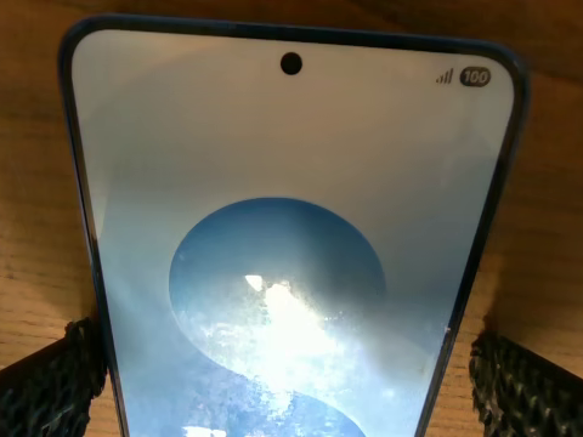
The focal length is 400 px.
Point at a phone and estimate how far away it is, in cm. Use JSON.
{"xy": [292, 151], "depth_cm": 6.7}
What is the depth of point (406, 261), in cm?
7.5
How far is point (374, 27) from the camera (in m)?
0.07
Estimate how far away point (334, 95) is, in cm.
6.3
